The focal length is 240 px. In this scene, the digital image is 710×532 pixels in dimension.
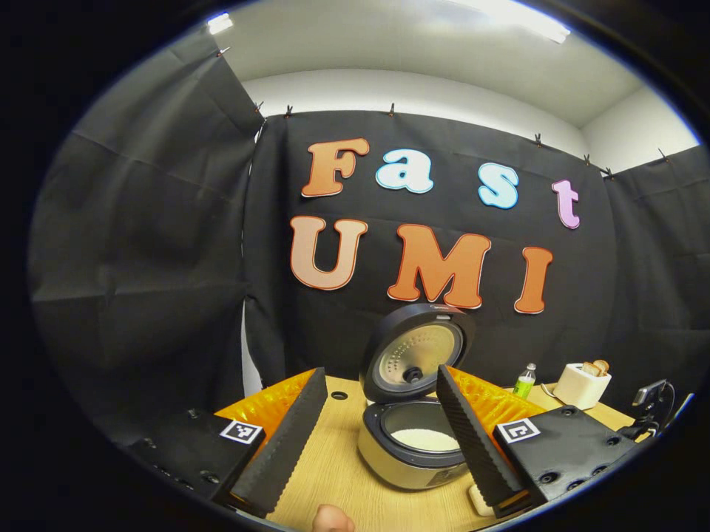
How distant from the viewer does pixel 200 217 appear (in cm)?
71.6

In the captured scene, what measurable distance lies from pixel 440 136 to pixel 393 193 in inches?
15.71

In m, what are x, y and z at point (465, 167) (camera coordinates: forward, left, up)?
(0.827, -0.450, 0.472)

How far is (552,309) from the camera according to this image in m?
0.71

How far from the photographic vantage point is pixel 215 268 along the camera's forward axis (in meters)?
0.82

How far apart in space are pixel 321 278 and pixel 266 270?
0.891ft

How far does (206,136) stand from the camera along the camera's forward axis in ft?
2.07

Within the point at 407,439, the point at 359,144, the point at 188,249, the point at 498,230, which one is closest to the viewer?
the point at 407,439

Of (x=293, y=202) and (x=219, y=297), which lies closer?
(x=219, y=297)

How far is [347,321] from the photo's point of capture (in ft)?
2.94

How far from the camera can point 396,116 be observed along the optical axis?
0.90 metres

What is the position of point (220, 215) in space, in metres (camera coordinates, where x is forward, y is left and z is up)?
(0.828, 0.546, 0.232)

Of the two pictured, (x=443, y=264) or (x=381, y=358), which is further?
(x=443, y=264)

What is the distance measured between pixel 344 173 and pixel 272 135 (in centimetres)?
50.6

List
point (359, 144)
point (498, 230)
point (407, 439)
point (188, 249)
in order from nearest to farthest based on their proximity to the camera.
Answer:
1. point (407, 439)
2. point (188, 249)
3. point (498, 230)
4. point (359, 144)

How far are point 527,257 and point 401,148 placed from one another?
0.73 m

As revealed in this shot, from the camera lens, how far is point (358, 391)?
0.74 meters

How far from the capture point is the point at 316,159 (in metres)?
0.95

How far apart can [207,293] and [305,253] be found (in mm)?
432

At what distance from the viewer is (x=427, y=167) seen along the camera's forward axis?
86.0cm

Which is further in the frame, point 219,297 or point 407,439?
point 219,297

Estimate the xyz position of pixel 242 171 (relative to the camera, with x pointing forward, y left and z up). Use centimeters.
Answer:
(93.1, 53.1, 49.5)

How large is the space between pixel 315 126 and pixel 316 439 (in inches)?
54.09
